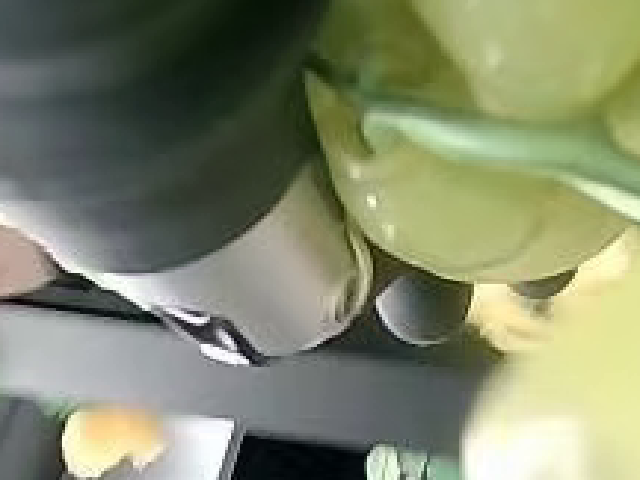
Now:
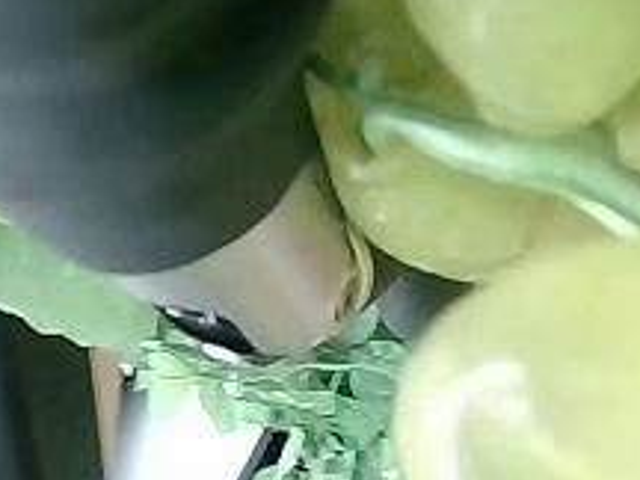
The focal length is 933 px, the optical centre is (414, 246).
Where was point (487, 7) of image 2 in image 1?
moved
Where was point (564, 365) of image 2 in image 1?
moved
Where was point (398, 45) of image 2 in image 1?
moved
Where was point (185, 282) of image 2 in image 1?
on the gripper
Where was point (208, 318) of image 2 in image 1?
on the gripper
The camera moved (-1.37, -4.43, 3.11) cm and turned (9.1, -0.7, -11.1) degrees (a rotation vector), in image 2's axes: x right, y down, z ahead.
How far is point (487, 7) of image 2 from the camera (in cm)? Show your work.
Same point in image 1: it moved, so can't triangulate
Estimated depth ≈ 6.9 cm
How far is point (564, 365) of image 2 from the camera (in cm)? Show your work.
Same point in image 1: it moved, so can't triangulate
Estimated depth ≈ 6.7 cm
